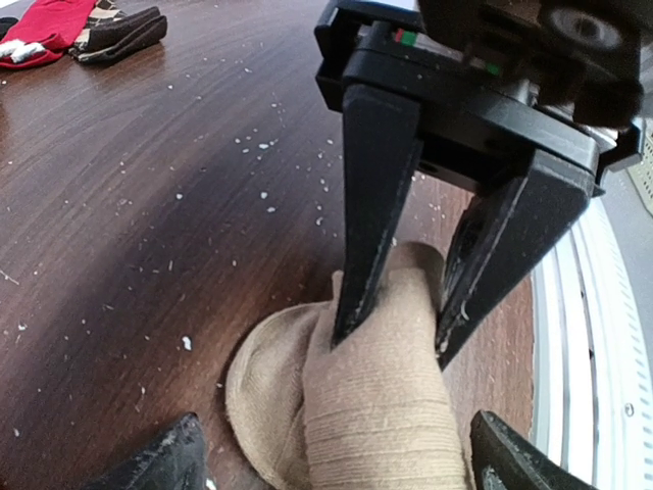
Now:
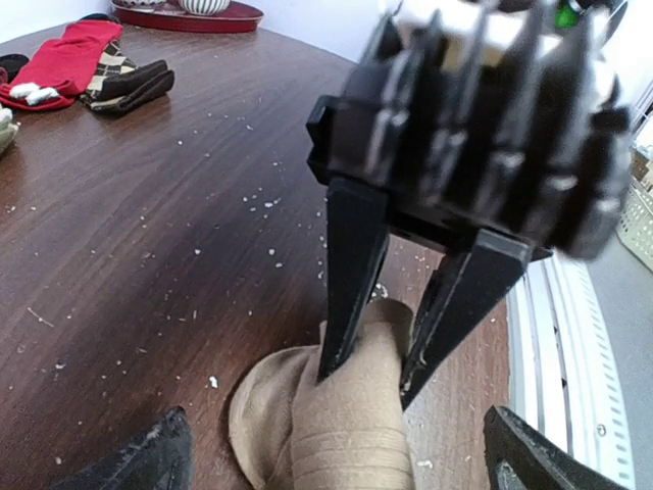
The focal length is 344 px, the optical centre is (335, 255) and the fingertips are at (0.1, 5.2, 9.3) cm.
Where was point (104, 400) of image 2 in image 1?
[65, 365]
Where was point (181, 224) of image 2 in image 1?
[163, 168]
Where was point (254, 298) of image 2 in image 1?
[240, 247]
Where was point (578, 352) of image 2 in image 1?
[606, 322]
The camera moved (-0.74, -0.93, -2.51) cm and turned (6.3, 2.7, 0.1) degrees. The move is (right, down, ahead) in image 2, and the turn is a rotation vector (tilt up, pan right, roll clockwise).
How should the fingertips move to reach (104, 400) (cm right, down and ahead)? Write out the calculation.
In image 1: (65, 365)
Lens distortion: too large to triangulate
Depth by eye ~ 10.7 cm
Right of the camera ~ -9.2 cm
Down from the camera ~ 5.8 cm
Offset = (right, down, depth) - fingertips = (-9.2, 5.8, 10.7) - (0.1, 5.2, 9.3) = (-9.3, 0.6, 1.4) cm
Would closing now pinch that exact spot? no
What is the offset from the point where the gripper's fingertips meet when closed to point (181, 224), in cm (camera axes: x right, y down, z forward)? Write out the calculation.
In image 1: (163, 168)
Lens distortion: too large to triangulate
Depth by eye ~ 18.1 cm
Right of the camera ~ -8.8 cm
Down from the camera ~ -1.8 cm
Offset = (right, down, depth) - fingertips = (-8.8, -1.8, 18.1) - (0.1, 5.2, 9.3) = (-8.9, -7.0, 8.8) cm
Would closing now pinch that exact spot? no
